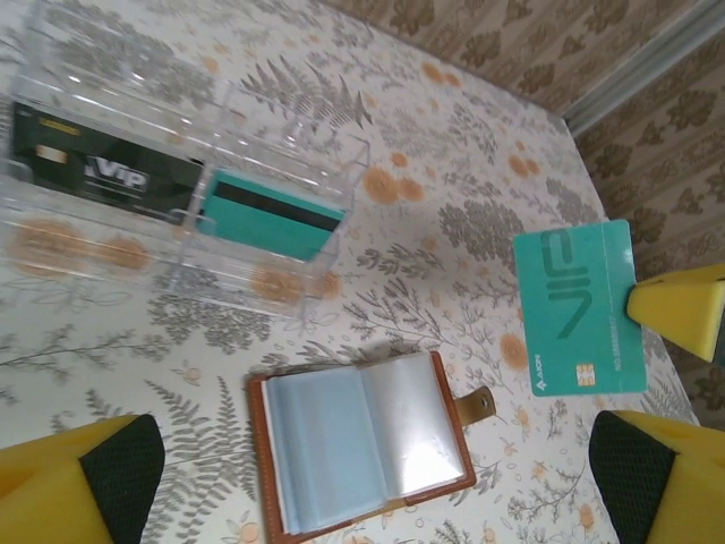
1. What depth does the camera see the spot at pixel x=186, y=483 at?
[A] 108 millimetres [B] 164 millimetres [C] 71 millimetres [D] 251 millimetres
D
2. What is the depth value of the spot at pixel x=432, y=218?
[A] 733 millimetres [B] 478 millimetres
B
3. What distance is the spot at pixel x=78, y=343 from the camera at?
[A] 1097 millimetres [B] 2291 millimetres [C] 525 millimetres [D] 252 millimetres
D
